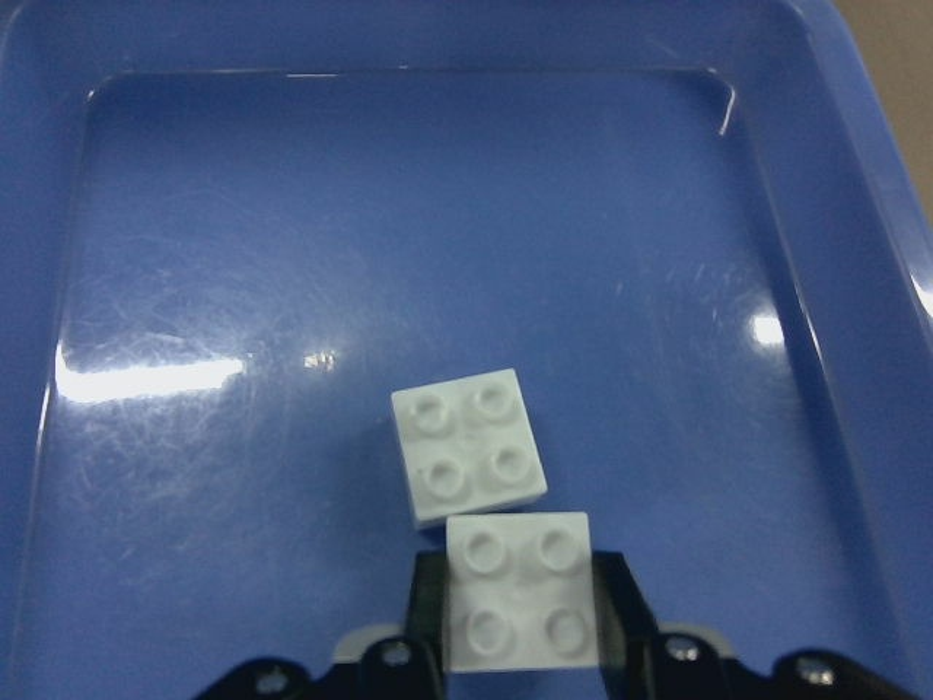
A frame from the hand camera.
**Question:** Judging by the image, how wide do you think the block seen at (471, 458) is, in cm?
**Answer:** 3.1

